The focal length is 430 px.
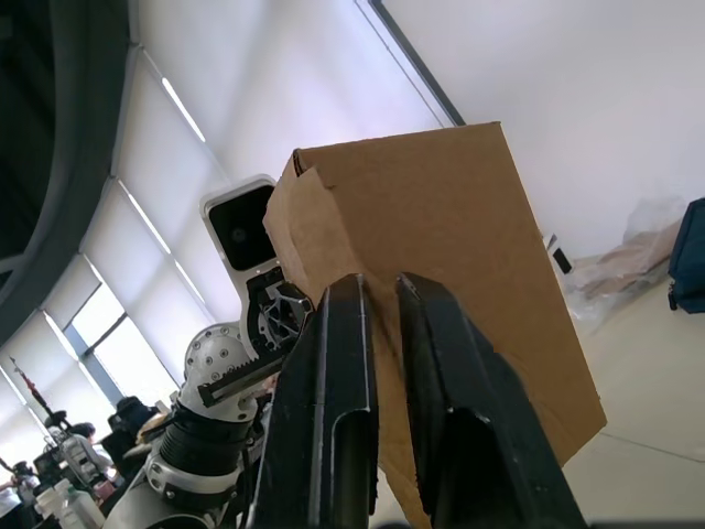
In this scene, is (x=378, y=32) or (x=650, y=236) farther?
(x=378, y=32)

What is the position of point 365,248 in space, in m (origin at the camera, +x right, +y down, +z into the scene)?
(0.002, -0.004, 0.105)

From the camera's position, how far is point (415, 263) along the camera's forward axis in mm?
110

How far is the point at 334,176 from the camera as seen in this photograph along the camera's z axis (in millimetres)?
105

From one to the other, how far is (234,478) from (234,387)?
13.9cm

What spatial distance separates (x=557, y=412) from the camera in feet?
0.396

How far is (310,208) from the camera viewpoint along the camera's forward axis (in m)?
0.112

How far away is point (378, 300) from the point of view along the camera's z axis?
10.1 centimetres

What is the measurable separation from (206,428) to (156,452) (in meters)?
0.036

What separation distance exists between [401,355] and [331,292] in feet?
0.082

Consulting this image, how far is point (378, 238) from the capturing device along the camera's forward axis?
107 mm

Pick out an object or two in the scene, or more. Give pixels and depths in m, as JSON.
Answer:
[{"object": "box", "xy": [442, 208], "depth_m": 0.119}]

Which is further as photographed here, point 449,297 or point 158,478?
point 158,478

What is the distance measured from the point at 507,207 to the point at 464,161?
0.064ft

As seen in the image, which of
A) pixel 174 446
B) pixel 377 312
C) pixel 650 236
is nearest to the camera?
pixel 377 312

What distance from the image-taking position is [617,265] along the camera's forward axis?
0.618 m

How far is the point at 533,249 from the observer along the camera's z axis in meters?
0.131

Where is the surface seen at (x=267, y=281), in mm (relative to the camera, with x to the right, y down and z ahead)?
(-47, 9, 226)
